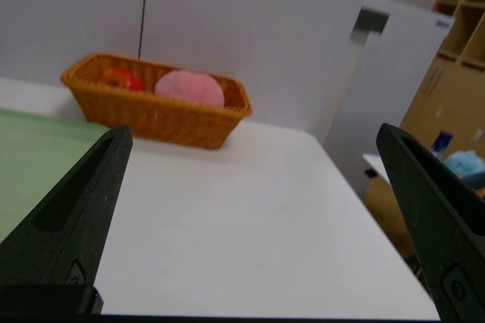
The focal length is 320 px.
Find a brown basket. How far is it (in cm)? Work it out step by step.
Location: (165, 119)
Edge pixels: (63, 83), (242, 118)
Apparent size = sqrt((242 - 63)**2 + (118 - 83)**2) = 182 px
True size ~ 26.1 cm
Distance = focal length * true size / apparent size = 320 * 26.1 / 182 = 45.9 cm
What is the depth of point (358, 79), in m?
1.68
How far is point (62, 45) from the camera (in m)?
0.60
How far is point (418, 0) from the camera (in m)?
2.90
